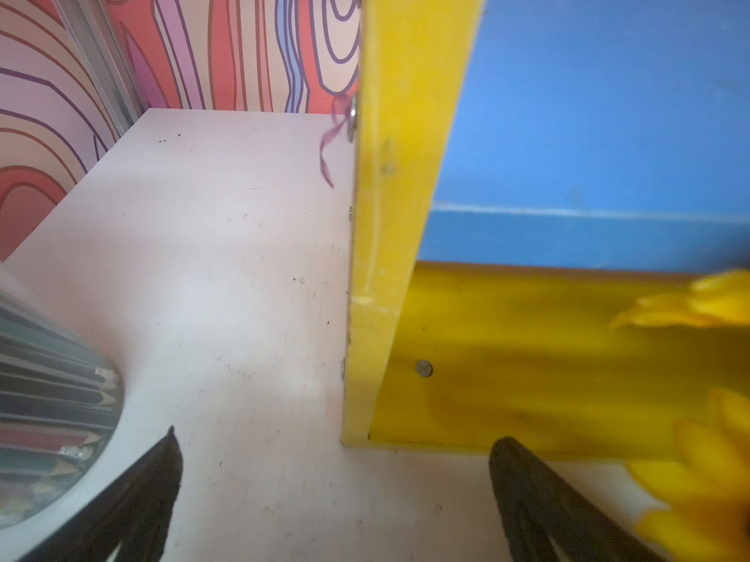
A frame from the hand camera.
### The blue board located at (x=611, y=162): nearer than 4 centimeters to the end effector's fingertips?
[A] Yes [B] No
[B]

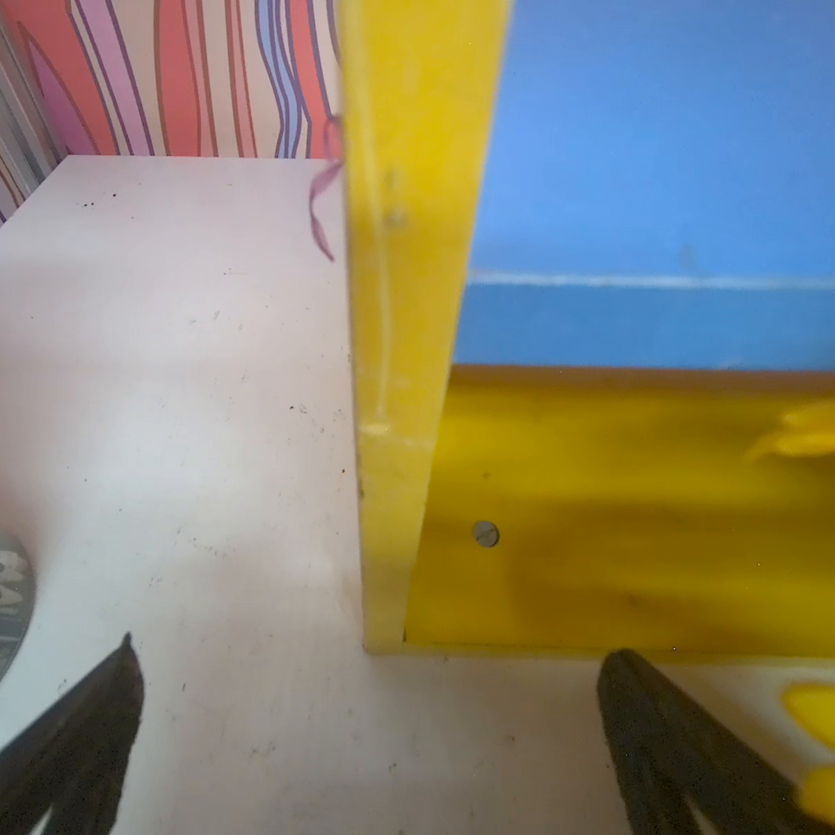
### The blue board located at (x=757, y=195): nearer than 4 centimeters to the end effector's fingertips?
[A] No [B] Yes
[A]

